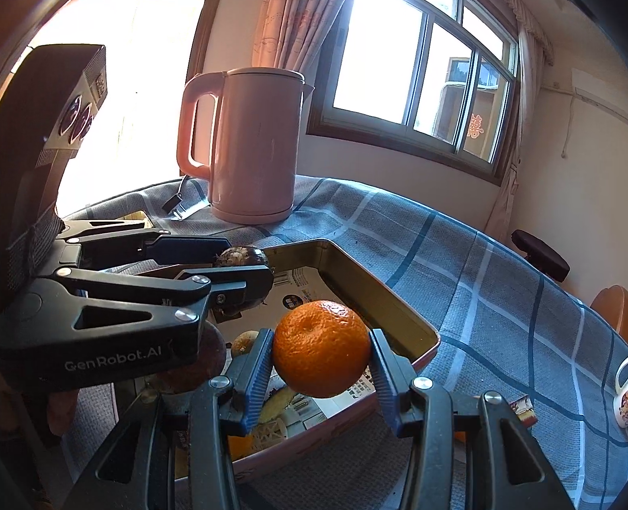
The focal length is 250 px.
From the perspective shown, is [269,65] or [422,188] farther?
[422,188]

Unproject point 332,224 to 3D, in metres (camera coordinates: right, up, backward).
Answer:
(0.027, 0.046, -0.367)

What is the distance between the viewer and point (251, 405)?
7.0cm

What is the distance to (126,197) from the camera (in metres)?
0.317

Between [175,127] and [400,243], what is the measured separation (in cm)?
99.4

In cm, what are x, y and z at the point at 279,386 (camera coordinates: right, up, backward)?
(-1.9, -7.0, -11.7)

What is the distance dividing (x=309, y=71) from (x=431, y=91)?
86.7cm

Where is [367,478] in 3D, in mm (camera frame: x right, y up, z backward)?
(31, -131, -98)

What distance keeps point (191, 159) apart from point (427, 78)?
152.8 centimetres

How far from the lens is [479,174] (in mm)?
1558

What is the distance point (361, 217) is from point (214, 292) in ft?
0.982

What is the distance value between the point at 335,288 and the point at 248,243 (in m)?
0.129

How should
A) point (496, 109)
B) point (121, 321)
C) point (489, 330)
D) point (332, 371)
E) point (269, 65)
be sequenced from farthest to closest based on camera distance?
1. point (496, 109)
2. point (269, 65)
3. point (489, 330)
4. point (332, 371)
5. point (121, 321)

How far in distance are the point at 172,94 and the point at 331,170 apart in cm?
82.9

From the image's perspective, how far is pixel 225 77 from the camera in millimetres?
262

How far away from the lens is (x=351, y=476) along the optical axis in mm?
99

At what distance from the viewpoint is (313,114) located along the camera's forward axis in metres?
0.981

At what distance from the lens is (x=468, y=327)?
218mm

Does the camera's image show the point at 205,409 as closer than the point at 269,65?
Yes

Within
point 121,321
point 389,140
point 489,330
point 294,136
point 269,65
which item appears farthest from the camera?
point 389,140

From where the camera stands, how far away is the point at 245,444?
0.316 feet

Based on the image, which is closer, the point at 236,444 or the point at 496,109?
the point at 236,444

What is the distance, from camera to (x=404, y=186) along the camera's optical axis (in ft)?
4.536
